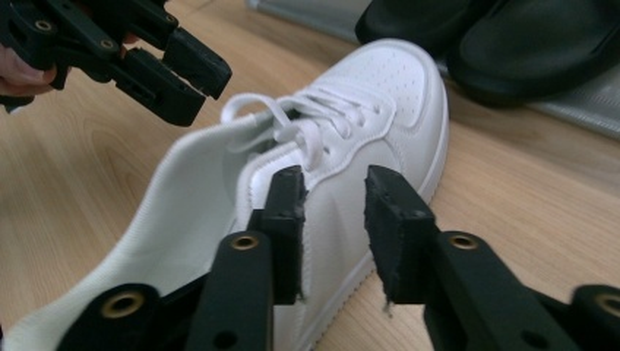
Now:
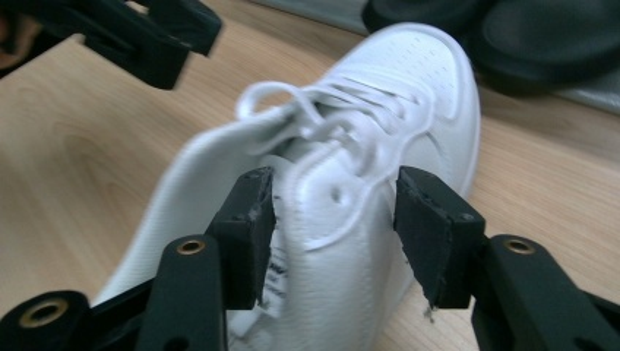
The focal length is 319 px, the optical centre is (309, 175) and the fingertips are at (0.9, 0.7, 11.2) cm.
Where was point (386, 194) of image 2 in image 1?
[333, 189]
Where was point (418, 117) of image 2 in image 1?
[376, 125]
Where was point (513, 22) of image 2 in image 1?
[489, 38]
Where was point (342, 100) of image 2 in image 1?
[313, 108]
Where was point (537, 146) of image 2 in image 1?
[503, 154]
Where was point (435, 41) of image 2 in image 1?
[409, 57]
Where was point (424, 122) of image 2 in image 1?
[381, 129]
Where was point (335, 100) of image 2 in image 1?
[308, 108]
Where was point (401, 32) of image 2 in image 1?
[380, 48]
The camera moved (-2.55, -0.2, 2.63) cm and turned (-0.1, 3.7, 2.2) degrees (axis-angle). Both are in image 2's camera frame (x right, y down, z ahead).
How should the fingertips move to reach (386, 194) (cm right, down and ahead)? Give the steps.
Same point in image 1: (333, 189)
Lens distortion: small
Corrected for the turn = (333, 189) rotated by (0.1, -3.7, -2.2) degrees = (313, 188)
Shift in x = 313 − 386 = -73 px
Pixels from centre = 313 − 309 = 4 px
Depth = (focal length × move right − pixels from centre × move ahead) ÷ shift = (319 × (-2.55) − 4 × 2.63) ÷ (-73) = (-813.45 − 10.52) ÷ (-73) = -823.97 ÷ (-73) = 11.3 cm
Right of the camera = (x − centre x) × depth ÷ focal length = (386 − 309) × 11.3 ÷ 319 = 2.7 cm
Down from the camera = (y − centre y) × depth ÷ focal length = (194 − 175) × 11.3 ÷ 319 = 0.7 cm
Offset = (right, down, depth) − fingertips = (2.7, 0.7, 11.3) − (0.9, 0.7, 11.2) = (1.8, 0.0, 0.1) cm
If I closed now, would that point be between the fingertips? yes
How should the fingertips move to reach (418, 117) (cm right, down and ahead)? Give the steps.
Same point in image 1: (376, 125)
Lens distortion: small
Corrected for the turn = (376, 125) rotated by (0.1, -3.7, -2.2) degrees = (353, 123)
Shift in x = 353 − 418 = -65 px
Pixels from centre = 353 − 309 = 44 px
Depth = (focal length × move right − pixels from centre × move ahead) ÷ shift = (319 × (-2.55) − 44 × 2.63) ÷ (-65) = (-813.45 − 115.72) ÷ (-65) = -929.17 ÷ (-65) = 14.3 cm
Right of the camera = (x − centre x) × depth ÷ focal length = (418 − 309) × 14.3 ÷ 319 = 4.9 cm
Down from the camera = (y − centre y) × depth ÷ focal length = (117 − 175) × 14.3 ÷ 319 = -2.6 cm
Offset = (right, down, depth) − fingertips = (4.9, -2.6, 14.3) − (0.9, 0.7, 11.2) = (4.0, -3.3, 3.1) cm
If I closed now, would that point be between the fingertips? no
